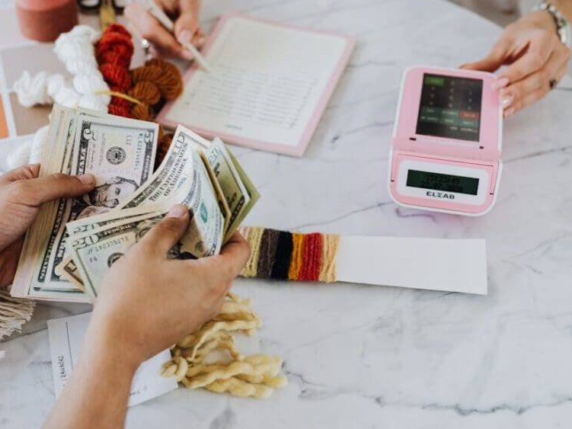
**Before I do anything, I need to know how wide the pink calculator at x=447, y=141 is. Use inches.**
3.6 inches

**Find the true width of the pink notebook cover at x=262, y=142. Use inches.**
6.8 inches

